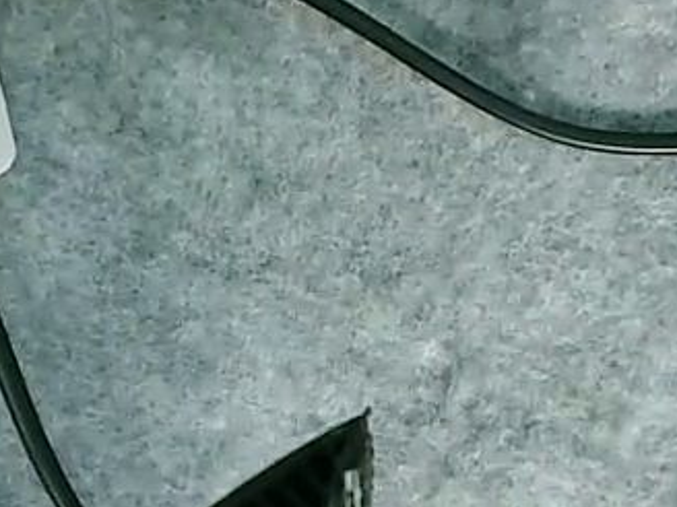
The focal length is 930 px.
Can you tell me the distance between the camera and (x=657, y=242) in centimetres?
21.1

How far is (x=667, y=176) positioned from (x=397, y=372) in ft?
0.26

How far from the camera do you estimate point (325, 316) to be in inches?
9.03

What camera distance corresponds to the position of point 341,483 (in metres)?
0.12

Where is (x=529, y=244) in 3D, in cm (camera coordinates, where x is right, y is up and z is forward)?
(4.5, 0.2, 21.6)

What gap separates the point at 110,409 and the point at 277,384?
0.04 m

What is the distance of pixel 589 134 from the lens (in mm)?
203

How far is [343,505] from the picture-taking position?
0.12m

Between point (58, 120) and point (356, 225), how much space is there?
2.96 inches

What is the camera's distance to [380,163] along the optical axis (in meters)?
0.22

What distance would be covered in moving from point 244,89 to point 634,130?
0.291 feet

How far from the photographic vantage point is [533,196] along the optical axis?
21.3 centimetres

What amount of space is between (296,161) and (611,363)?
0.09m

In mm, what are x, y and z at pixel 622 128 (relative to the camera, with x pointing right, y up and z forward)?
(63, 28, 205)

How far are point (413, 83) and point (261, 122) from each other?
0.04 metres

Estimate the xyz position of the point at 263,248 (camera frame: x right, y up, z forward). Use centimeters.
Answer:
(-1.8, 0.1, 22.8)

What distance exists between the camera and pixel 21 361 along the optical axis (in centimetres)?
24.7

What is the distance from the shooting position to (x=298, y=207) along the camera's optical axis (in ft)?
0.73
